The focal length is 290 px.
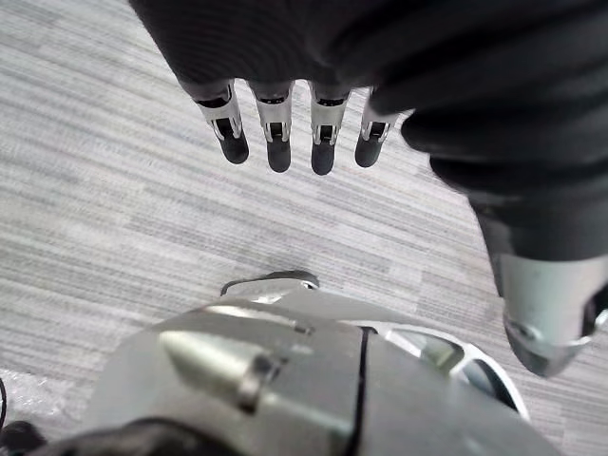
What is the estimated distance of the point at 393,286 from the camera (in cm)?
63.8

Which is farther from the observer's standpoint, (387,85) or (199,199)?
(199,199)

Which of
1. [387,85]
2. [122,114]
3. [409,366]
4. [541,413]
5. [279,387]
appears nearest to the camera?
[387,85]

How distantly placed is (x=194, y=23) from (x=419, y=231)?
26.43 inches

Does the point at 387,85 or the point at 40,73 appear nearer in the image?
the point at 387,85

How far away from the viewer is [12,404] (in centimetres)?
44.7

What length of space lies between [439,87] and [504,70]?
0.011 metres

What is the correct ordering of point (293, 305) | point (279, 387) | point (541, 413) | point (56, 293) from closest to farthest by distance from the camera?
point (279, 387) < point (293, 305) < point (56, 293) < point (541, 413)

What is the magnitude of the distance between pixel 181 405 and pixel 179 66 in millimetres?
110

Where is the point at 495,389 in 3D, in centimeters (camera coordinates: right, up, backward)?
(10.8, -9.0, -17.0)

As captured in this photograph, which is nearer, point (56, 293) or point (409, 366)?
point (409, 366)

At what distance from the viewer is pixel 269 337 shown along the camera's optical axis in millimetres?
127

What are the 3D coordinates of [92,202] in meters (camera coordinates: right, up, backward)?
(-0.388, 0.059, -0.509)

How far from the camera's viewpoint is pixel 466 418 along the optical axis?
0.102 meters

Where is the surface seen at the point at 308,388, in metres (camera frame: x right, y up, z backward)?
(-0.002, -0.054, -0.104)

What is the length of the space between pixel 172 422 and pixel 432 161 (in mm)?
117

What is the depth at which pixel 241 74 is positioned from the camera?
8.4 centimetres

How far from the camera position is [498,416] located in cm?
10.9

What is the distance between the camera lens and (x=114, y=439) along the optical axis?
87mm

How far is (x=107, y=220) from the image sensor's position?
511mm

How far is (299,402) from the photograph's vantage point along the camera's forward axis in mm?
98

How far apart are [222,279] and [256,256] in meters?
0.077

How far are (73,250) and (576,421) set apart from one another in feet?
3.864
